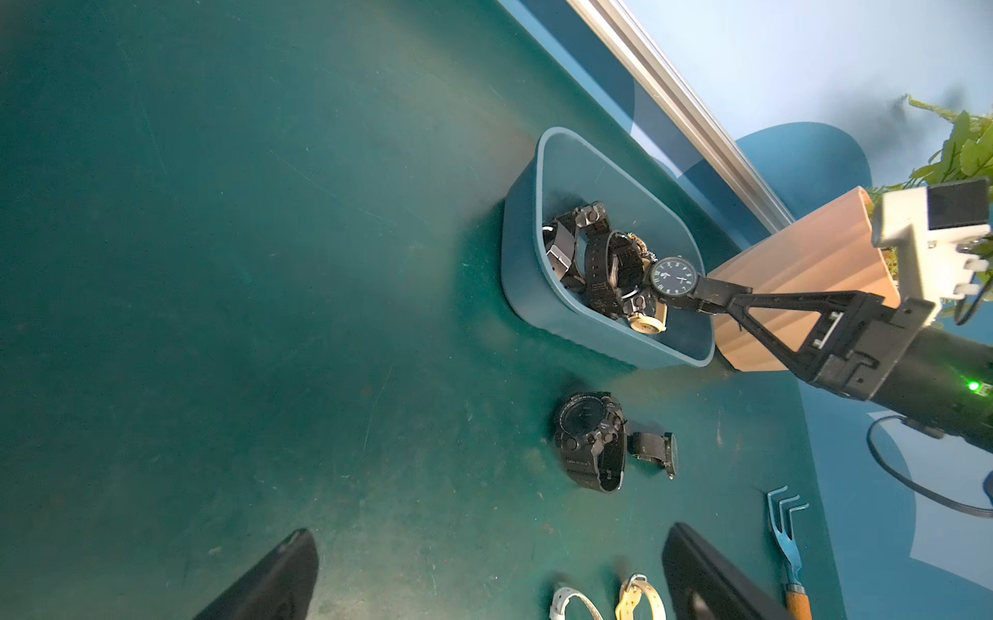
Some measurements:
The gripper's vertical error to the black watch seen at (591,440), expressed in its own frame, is 9.6 cm down.
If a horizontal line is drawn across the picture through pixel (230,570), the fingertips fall above it.
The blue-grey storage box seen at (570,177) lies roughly 30.4 cm from the fingertips.
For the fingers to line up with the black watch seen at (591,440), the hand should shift 7.2 cm to the right.
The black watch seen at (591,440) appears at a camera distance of 25.1 cm.
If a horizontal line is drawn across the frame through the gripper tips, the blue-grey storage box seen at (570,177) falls above it.
